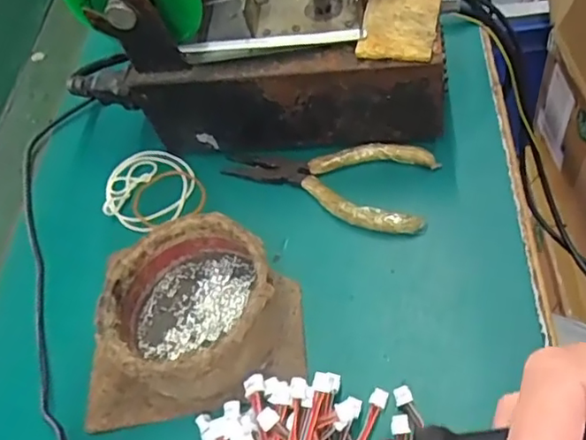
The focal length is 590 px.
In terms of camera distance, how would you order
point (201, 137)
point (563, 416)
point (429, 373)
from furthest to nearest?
point (201, 137), point (429, 373), point (563, 416)

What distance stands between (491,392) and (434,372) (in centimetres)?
2.9

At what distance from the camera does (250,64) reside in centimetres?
33.3

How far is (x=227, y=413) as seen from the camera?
286mm

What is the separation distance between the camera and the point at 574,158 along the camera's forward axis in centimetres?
79.1

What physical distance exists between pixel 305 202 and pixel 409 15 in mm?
126

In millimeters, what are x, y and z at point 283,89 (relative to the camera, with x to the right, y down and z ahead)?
(-5, -74, 336)

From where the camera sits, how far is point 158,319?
0.336m

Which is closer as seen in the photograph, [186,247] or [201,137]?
[186,247]

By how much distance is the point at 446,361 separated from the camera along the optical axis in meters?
0.295

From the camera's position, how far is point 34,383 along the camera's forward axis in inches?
13.04

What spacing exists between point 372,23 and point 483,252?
0.144 m

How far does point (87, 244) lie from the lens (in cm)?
37.4

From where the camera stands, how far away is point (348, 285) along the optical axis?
0.327 m

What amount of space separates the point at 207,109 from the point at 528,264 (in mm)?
205

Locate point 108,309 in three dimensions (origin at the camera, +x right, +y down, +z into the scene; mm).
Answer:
(-88, 43, 308)

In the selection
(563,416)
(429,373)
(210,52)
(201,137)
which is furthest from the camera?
(201,137)

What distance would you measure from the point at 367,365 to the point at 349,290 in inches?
1.71

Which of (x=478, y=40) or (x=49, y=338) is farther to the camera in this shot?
(x=478, y=40)

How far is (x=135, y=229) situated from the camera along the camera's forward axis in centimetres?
37.6

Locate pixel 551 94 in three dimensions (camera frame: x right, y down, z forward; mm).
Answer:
(383, -186, 827)

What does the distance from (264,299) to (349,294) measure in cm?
5.7
